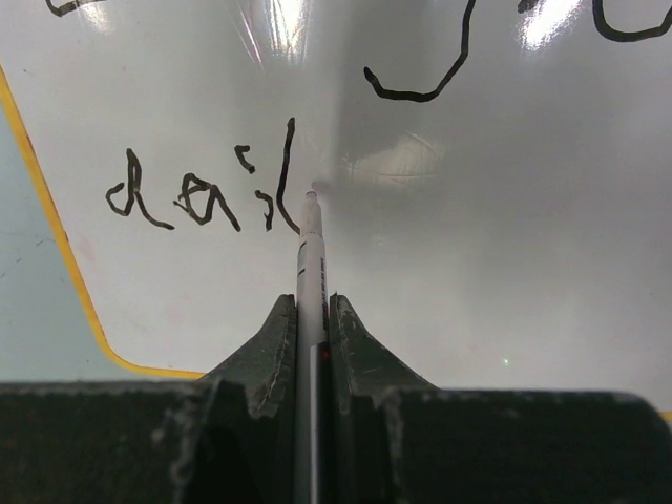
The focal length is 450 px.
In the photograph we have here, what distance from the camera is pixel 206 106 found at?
17.8 centimetres

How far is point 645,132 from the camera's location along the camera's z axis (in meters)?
0.172

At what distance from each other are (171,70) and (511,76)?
5.00 inches

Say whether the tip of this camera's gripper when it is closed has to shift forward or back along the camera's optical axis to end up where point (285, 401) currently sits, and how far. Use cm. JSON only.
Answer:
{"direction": "back", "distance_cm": 6.9}

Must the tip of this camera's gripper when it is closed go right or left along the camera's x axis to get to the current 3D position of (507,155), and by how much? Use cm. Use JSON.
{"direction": "right", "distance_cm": 7.4}

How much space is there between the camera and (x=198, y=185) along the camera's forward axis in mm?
199

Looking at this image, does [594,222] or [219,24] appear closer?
[219,24]

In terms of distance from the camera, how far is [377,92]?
0.171 metres

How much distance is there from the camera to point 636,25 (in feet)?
0.500

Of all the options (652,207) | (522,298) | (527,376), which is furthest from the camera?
(527,376)

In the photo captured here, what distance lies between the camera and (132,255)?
22.5 cm

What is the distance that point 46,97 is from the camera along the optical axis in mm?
180

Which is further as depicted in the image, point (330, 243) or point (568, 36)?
point (330, 243)

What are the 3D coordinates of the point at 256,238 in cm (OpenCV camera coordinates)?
(-3.8, -0.6, 21.3)

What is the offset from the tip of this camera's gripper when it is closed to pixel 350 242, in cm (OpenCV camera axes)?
(1.3, -2.2, 6.1)

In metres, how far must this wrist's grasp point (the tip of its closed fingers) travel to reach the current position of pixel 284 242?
0.070

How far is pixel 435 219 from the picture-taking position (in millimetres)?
200

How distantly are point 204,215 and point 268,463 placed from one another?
16.2 cm

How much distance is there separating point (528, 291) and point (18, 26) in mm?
243

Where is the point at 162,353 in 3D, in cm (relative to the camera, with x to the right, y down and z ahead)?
(-10.5, 6.1, 26.7)

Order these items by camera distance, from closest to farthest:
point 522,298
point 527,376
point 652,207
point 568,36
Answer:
1. point 568,36
2. point 652,207
3. point 522,298
4. point 527,376

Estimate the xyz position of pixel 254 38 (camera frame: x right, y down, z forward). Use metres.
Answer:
(-0.030, -0.078, 0.163)

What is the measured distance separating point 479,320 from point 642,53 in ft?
0.430

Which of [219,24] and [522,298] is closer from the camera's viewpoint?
[219,24]

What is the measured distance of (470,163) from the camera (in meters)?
0.184

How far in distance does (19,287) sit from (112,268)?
0.144 metres

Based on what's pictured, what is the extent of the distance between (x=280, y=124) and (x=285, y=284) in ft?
0.270
